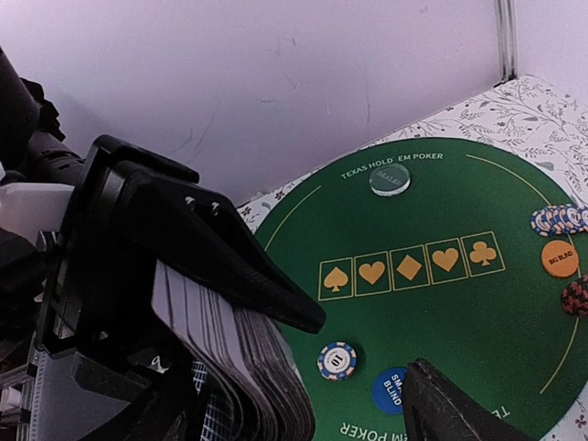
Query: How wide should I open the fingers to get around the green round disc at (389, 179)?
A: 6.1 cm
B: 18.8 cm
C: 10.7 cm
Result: A
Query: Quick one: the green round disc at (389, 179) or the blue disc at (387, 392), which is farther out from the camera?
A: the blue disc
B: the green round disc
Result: B
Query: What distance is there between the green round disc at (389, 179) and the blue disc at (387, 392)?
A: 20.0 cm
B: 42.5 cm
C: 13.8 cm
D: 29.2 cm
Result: D
